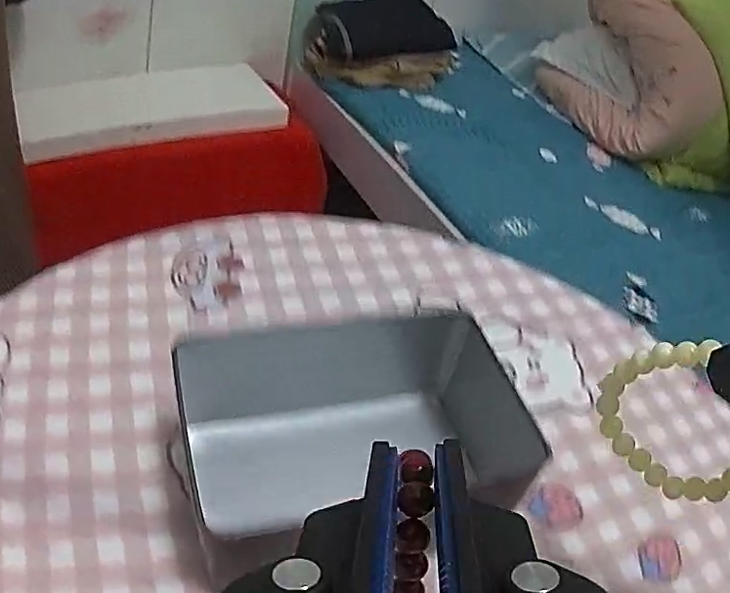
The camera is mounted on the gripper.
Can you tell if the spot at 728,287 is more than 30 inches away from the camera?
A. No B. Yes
B
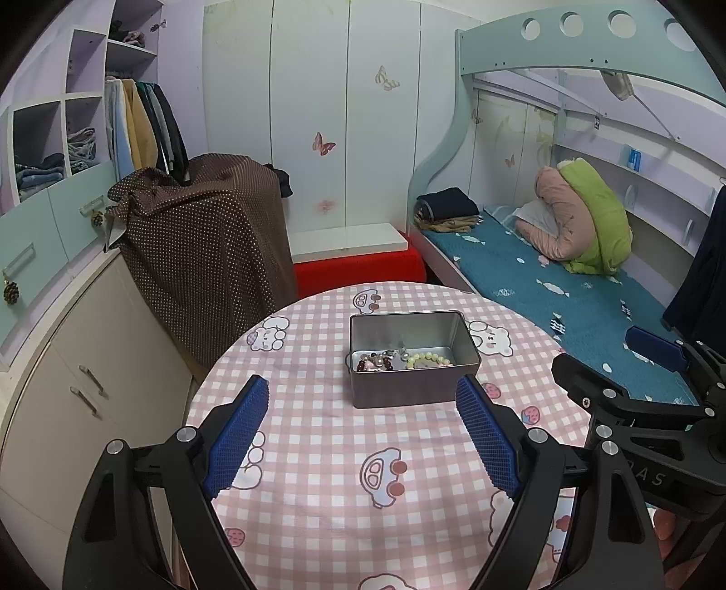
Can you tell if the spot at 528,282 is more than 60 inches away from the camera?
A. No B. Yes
A
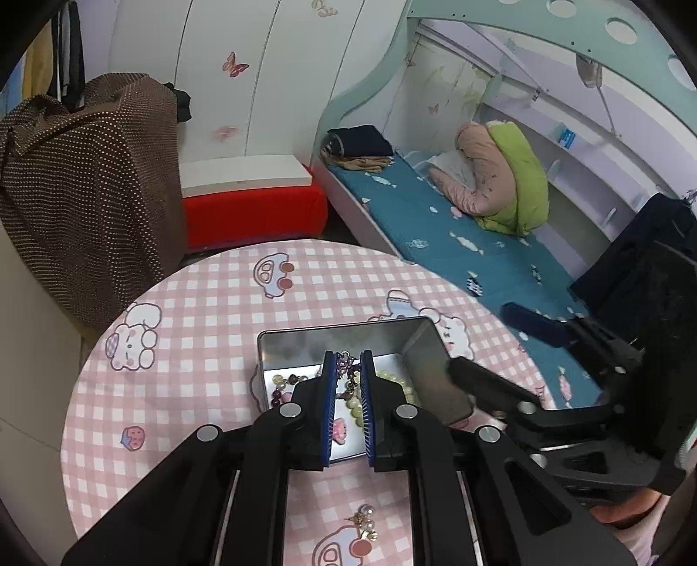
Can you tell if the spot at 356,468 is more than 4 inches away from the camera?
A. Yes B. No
A
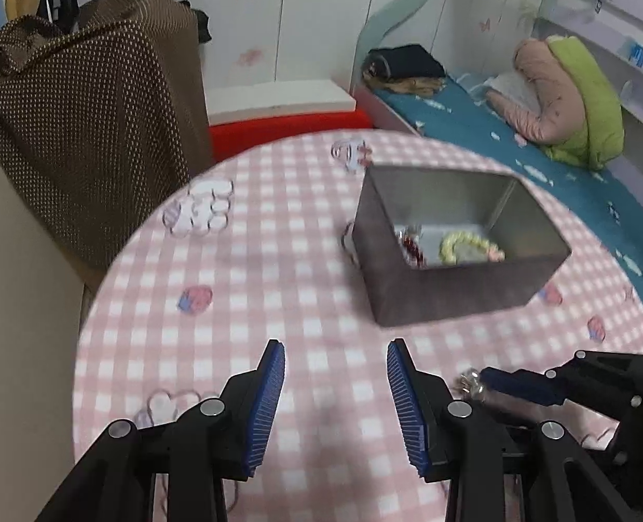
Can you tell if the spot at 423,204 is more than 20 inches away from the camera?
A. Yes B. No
B
